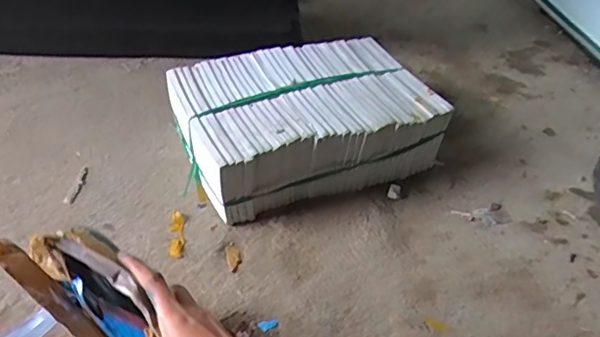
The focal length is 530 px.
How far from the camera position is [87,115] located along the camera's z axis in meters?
1.028

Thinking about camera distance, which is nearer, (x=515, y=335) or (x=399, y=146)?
(x=515, y=335)

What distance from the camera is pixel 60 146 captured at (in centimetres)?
95.4

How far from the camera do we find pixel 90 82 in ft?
3.633

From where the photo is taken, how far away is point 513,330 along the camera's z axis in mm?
738

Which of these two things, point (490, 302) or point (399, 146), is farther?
point (399, 146)

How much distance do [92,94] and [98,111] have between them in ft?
0.193

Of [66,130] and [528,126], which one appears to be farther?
[528,126]

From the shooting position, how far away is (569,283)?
82.2cm

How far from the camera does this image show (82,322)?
433mm

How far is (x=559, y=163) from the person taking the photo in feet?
3.373

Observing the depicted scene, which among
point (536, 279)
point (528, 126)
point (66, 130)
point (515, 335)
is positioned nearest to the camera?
point (515, 335)

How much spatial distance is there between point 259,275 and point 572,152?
703mm

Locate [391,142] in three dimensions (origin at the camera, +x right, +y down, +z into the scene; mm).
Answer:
(153, -44, 881)

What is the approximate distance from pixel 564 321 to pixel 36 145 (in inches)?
36.07

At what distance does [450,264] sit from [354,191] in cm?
19.8

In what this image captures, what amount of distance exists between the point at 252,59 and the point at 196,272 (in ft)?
1.339

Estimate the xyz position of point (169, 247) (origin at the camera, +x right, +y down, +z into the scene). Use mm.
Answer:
(-194, 118, 787)

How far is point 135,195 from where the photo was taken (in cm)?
86.6

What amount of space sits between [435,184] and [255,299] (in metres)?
0.396

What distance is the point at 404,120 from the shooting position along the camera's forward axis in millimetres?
868

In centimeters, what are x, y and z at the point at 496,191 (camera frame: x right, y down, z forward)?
(35.4, 4.1, 94.9)

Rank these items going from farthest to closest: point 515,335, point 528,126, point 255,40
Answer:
point 255,40, point 528,126, point 515,335
